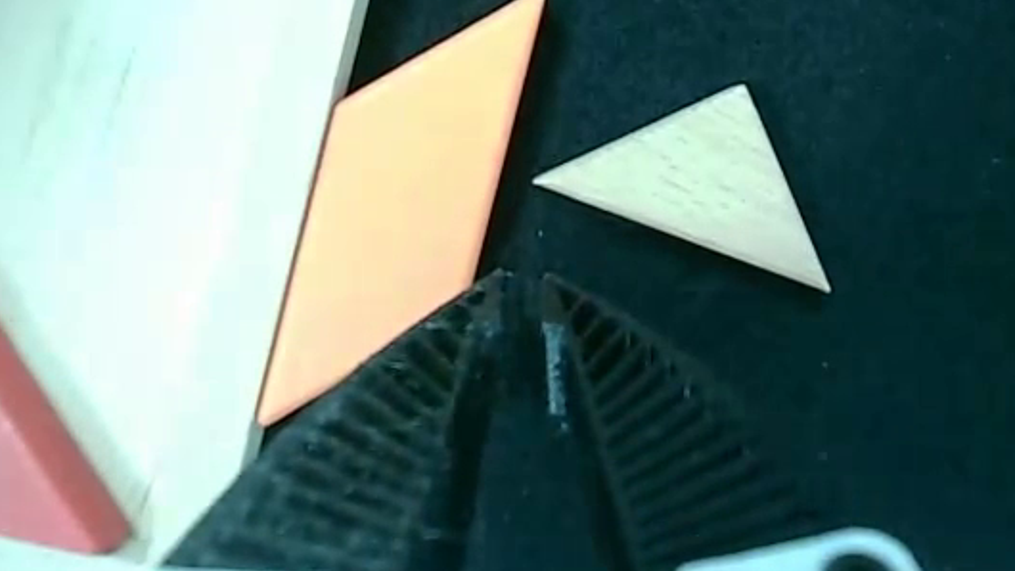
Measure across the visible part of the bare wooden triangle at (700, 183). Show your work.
Actual size ≈ 2.5 cm
Opposite edges: (680, 239), (737, 84)
Size in pixels = √((737 − 680)² + (239 − 84)²) = 165 px
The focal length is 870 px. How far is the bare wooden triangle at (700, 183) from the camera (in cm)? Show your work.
Depth = focal length × actual size / size in pixels = 870 × 2.5 / 165 = 13.2 cm
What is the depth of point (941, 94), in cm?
14.1
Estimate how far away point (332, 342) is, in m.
0.13
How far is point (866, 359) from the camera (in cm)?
14.2
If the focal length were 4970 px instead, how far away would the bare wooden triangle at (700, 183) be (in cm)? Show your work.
Depth = focal length × actual size / size in pixels = 4970 × 2.5 / 165 = 75.3 cm
